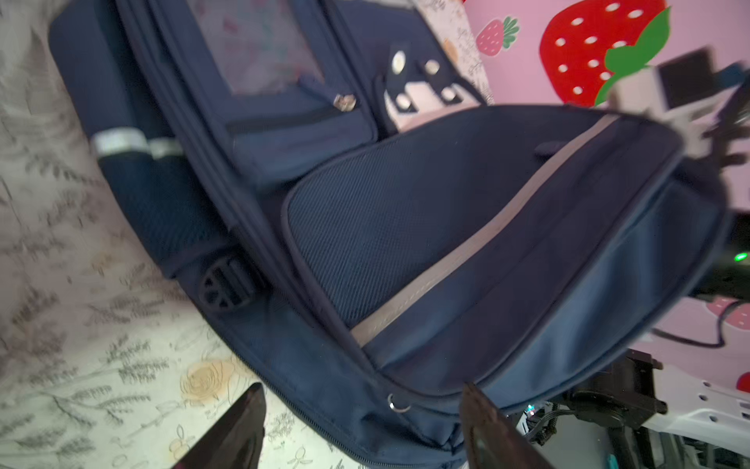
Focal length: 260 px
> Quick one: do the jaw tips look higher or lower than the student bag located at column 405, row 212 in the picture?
lower
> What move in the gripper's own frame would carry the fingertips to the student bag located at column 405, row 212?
30 mm right, 28 mm up and 105 mm forward
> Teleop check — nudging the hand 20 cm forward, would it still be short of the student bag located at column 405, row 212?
no
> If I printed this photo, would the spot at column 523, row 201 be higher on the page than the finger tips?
yes
